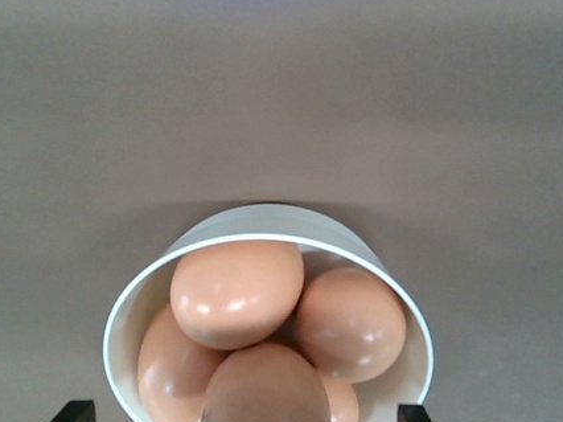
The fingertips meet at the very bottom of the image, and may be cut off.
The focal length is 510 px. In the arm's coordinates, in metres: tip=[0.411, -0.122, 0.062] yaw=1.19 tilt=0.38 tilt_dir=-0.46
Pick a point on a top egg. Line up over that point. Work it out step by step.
Top egg: pixel (266, 418)
Where the gripper would land: (250, 414)
Gap right in the image ≈ 0.006 m
Gap up in the image ≈ 0.009 m
Image right, in the arm's axes = (cos(yaw), sin(yaw)) = (cos(1.19), sin(1.19)) = (0.372, 0.928)
Image up, in the arm's axes = (-sin(yaw), cos(yaw)) = (-0.928, 0.372)
Move = gap right × image right + gap up × image up = 0.006 × (0.372, 0.928) + 0.009 × (-0.928, 0.372) = (-0.006, 0.009) m
Goal = tip + move = (0.411, -0.122) + (-0.006, 0.009) = (0.405, -0.113) m
Distance to move = √((-0.006)² + 0.009²) = 0.011 m
Lined up already (within 0.02 m)? 0.011 < 0.02, so yes
